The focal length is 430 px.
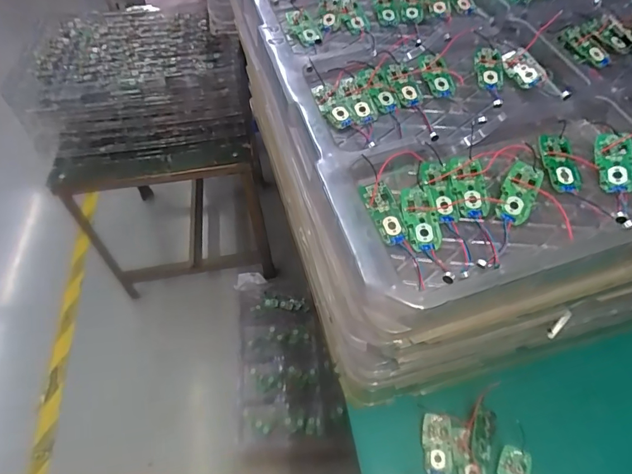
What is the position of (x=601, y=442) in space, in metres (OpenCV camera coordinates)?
(0.195, 0.140, 0.297)

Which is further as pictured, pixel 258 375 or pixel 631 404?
pixel 258 375

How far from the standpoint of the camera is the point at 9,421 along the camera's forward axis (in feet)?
3.401

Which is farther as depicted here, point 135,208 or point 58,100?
point 135,208

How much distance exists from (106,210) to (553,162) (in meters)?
1.546

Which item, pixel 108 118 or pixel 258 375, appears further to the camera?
pixel 258 375

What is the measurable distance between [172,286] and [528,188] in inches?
45.29

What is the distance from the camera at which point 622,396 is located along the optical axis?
12.37 inches

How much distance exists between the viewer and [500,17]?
32.9 cm

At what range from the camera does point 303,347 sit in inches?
40.98

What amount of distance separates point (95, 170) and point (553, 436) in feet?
3.040

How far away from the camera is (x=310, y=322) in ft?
3.544

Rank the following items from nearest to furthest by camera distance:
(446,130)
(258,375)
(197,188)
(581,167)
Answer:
(581,167) → (446,130) → (258,375) → (197,188)

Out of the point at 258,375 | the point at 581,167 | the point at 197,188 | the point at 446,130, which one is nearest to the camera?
the point at 581,167

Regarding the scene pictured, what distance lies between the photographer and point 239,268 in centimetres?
122.9

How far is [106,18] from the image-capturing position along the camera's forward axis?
1006mm

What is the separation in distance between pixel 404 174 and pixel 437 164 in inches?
0.90

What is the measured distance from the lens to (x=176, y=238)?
5.005 feet

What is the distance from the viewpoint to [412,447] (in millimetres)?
301

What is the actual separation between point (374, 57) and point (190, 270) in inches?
40.47

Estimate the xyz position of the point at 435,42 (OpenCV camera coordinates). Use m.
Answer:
(0.090, -0.146, 0.325)

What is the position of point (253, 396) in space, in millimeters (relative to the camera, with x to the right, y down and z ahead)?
(-142, 362, 990)

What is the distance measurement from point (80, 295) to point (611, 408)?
1.319m
